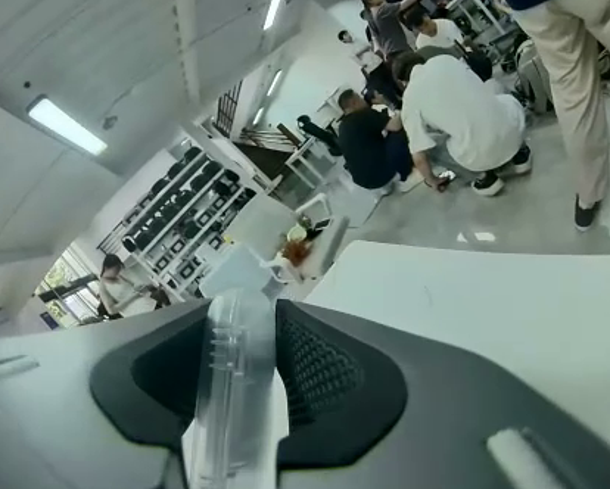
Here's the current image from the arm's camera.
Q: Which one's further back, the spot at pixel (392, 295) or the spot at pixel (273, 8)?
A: the spot at pixel (273, 8)
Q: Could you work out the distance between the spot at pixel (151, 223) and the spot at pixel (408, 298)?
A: 12.1 feet
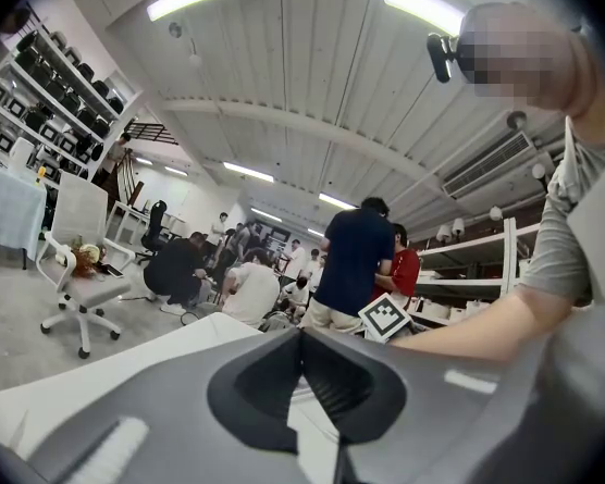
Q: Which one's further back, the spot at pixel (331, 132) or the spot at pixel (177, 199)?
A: the spot at pixel (177, 199)
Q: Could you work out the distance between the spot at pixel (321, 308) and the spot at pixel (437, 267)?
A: 7.6 feet
